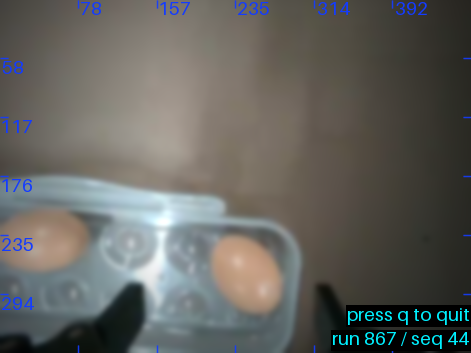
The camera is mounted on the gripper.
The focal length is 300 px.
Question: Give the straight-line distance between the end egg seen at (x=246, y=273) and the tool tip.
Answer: Distance is 4 centimetres.

